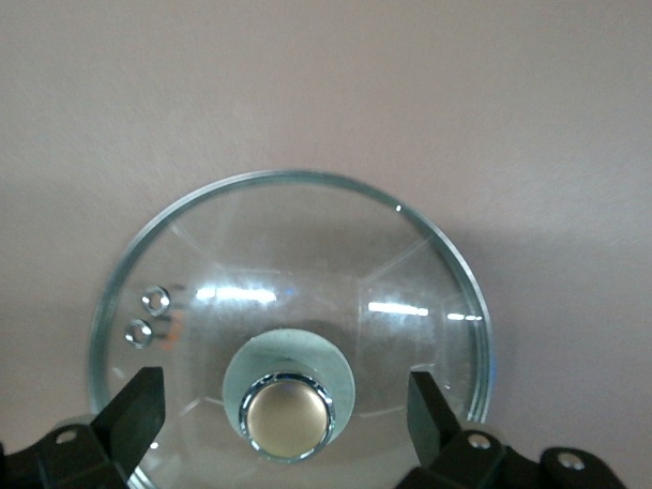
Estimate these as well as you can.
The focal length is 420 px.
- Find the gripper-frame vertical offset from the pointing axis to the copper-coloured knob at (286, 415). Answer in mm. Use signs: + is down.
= 25
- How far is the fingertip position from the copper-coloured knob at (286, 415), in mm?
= 37
